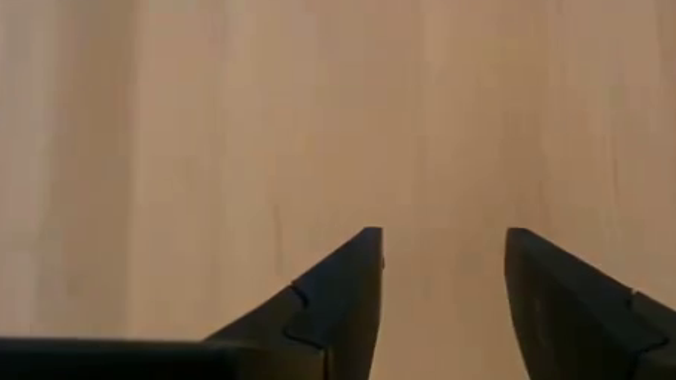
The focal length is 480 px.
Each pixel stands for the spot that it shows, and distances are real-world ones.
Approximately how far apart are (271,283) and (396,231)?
0.060 metres

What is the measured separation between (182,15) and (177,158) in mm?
69

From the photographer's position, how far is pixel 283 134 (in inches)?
8.62

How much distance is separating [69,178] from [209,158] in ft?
0.246

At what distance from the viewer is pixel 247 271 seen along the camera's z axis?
8.68 inches

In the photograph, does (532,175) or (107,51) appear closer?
(532,175)

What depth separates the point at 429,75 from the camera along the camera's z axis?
0.661ft

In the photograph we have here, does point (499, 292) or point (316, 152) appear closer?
point (499, 292)

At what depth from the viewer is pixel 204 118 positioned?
0.231m

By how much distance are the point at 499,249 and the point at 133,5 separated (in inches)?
8.25

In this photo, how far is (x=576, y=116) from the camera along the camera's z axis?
0.183 m

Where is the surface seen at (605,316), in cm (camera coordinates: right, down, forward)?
(3.6, 1.7, 6.2)

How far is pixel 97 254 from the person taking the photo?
243 mm

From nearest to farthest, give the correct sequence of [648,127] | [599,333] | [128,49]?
1. [599,333]
2. [648,127]
3. [128,49]

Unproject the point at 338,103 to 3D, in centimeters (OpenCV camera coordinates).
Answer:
(0.1, -3.8, 21.2)

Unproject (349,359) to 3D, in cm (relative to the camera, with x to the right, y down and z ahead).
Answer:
(0.2, 2.9, 8.3)

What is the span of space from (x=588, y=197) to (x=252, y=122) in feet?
0.484

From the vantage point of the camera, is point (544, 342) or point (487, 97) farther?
point (487, 97)

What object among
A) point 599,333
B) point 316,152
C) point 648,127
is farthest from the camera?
point 316,152

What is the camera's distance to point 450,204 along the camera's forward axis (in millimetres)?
196

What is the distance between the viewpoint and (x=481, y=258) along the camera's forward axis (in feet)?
0.630

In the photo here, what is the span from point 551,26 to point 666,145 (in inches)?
2.59

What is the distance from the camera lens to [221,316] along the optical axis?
223 mm
